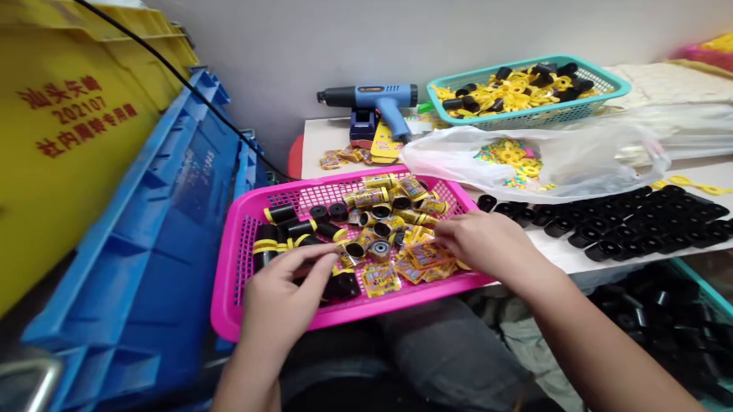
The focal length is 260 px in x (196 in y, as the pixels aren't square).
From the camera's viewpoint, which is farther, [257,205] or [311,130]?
[311,130]

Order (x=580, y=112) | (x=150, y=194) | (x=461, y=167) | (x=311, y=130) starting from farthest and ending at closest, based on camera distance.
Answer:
(x=311, y=130), (x=580, y=112), (x=461, y=167), (x=150, y=194)

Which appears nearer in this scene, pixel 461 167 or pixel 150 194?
pixel 150 194

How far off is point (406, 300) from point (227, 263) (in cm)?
22.9

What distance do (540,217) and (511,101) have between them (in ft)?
1.005

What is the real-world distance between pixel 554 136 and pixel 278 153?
2.288 ft

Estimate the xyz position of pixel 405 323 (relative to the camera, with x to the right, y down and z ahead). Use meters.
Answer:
(0.056, 0.211, 0.398)

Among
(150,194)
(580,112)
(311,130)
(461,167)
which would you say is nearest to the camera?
(150,194)

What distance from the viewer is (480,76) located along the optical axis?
576 millimetres

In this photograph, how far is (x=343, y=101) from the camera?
0.618 meters

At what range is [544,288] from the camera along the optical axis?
0.778ft

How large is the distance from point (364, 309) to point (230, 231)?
230mm

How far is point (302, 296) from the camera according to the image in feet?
0.803

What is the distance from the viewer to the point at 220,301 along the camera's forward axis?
0.329 metres

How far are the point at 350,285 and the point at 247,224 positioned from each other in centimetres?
19.7

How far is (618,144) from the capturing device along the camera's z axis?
1.267 feet

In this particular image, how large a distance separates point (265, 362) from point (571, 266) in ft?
1.426

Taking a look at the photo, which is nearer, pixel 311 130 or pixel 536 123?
pixel 536 123

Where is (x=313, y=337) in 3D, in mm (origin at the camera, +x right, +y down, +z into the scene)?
(-80, 261, 455)

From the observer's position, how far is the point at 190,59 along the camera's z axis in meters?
0.450

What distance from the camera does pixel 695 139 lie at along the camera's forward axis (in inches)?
17.69

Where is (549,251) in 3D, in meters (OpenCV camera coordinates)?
(0.299, 0.096, 0.428)

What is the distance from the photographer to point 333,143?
0.642m
